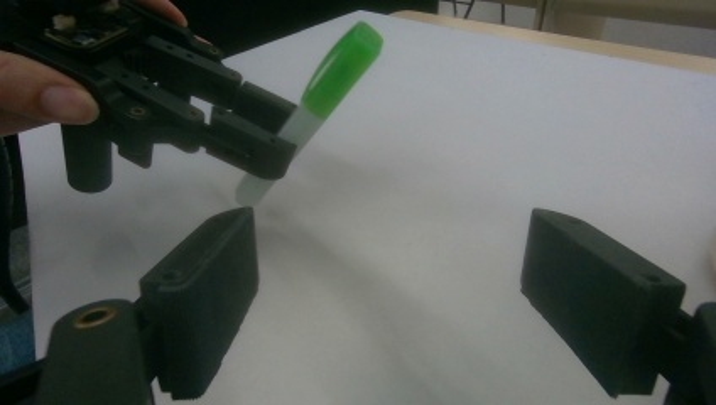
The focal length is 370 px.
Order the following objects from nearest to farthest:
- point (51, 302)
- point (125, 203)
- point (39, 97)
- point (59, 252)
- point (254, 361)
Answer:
point (39, 97)
point (254, 361)
point (51, 302)
point (59, 252)
point (125, 203)

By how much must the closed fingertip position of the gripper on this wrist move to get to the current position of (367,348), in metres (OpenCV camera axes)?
(-0.004, 0.063, 0.063)

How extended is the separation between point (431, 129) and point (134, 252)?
24.1 centimetres

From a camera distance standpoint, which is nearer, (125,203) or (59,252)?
(59,252)

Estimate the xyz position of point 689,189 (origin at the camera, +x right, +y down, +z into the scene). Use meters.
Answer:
(0.203, -0.008, 0.222)

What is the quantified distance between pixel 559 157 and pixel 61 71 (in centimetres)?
28.8

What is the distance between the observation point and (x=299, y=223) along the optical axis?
0.803 feet

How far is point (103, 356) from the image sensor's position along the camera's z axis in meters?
0.05

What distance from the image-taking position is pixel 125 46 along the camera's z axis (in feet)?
0.58

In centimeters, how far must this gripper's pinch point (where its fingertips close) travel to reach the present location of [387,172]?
16.3

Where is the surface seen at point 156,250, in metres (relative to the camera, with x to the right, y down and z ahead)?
(-0.134, 0.032, 0.243)

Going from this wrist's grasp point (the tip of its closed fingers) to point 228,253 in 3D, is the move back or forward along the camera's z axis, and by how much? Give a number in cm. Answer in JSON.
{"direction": "back", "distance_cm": 3.5}

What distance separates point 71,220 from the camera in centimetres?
27.9

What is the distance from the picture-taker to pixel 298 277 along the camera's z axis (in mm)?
212

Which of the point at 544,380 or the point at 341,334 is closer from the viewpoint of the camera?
the point at 544,380

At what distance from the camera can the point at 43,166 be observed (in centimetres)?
34.7

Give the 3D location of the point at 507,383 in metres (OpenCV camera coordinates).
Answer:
(0.064, 0.078, 0.155)

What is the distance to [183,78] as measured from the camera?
0.641ft

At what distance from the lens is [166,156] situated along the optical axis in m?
0.33

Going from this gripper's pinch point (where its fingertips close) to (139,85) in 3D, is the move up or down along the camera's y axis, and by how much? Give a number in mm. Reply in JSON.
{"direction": "up", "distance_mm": 58}

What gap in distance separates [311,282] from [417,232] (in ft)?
0.23

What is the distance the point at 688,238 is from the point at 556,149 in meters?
0.10

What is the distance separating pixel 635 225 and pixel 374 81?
271 mm

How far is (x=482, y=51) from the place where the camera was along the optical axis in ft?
1.36

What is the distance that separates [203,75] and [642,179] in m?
0.27

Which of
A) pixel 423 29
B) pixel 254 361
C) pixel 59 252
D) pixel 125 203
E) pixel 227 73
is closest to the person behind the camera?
pixel 254 361

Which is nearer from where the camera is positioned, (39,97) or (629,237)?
(39,97)
